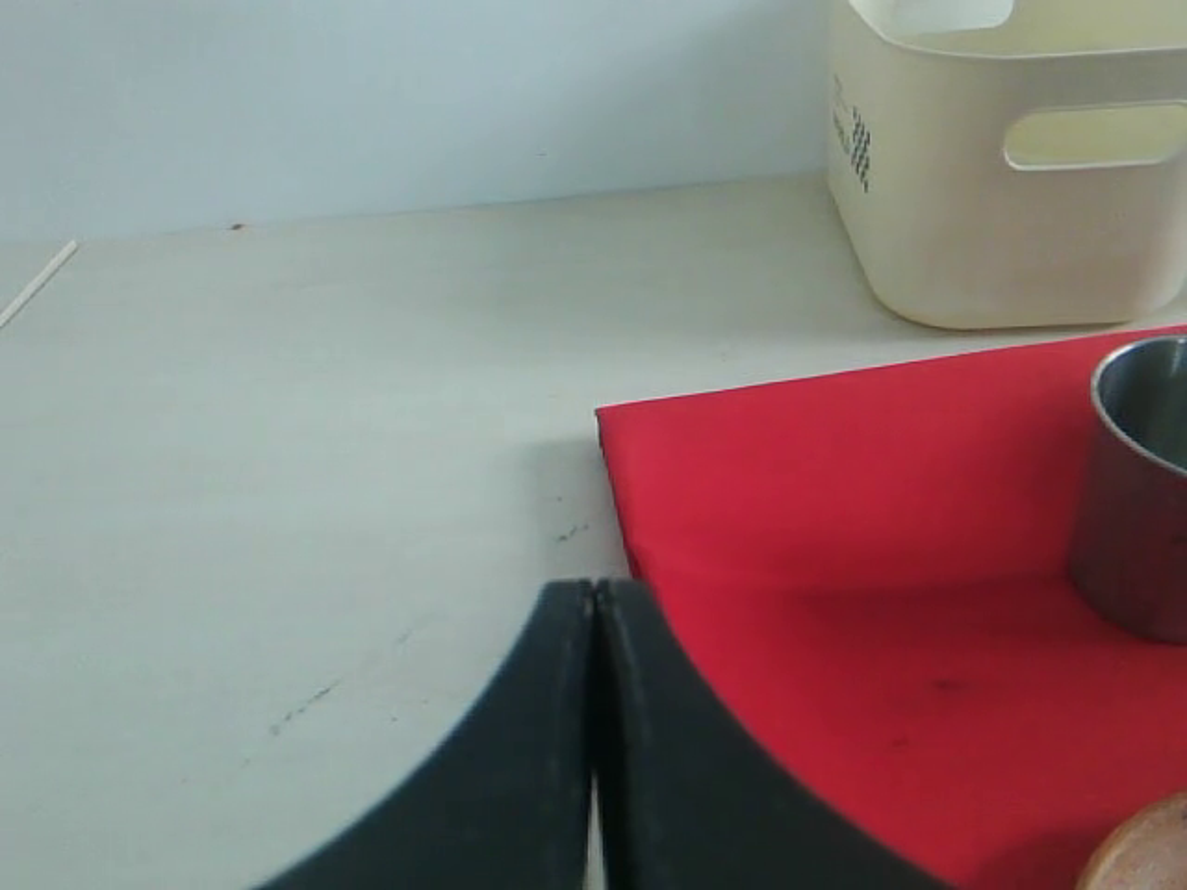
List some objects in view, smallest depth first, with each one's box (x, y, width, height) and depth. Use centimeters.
metal cup: [1068, 336, 119, 307], 29.5 cm
red cloth: [599, 334, 588, 556], 34.1 cm
beige plastic basket: [829, 0, 358, 328], 42.2 cm

